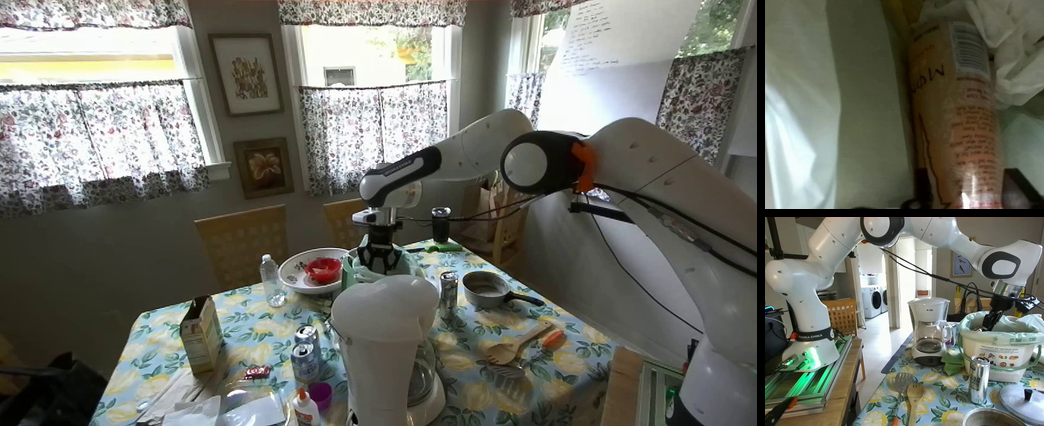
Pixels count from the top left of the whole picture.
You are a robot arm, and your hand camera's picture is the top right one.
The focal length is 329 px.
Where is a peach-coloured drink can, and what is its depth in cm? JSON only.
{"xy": [959, 133], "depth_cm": 15.0}
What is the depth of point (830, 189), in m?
0.112
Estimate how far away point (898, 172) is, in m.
0.138
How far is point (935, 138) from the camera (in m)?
0.153
